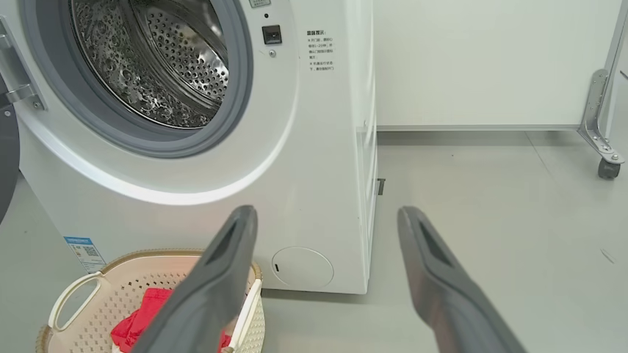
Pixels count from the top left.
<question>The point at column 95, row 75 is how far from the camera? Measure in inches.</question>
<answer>23.9in.</answer>
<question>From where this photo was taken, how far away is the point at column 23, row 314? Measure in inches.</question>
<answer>27.8in.</answer>
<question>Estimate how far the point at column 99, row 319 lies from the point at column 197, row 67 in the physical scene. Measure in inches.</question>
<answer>23.2in.</answer>
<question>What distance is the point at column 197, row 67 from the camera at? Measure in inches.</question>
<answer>34.7in.</answer>
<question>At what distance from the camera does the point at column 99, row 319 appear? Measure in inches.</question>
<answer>21.8in.</answer>
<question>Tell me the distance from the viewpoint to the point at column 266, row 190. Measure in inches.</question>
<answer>21.3in.</answer>
